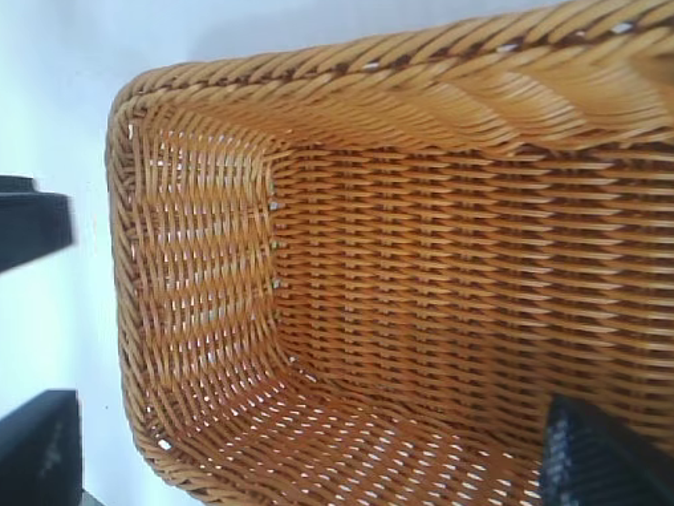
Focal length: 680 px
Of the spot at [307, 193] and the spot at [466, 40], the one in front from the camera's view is the spot at [466, 40].
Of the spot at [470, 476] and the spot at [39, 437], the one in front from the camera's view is the spot at [39, 437].
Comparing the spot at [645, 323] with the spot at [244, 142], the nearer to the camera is the spot at [645, 323].
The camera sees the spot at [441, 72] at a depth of 0.191 m.
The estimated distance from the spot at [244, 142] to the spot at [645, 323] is 0.193 m.
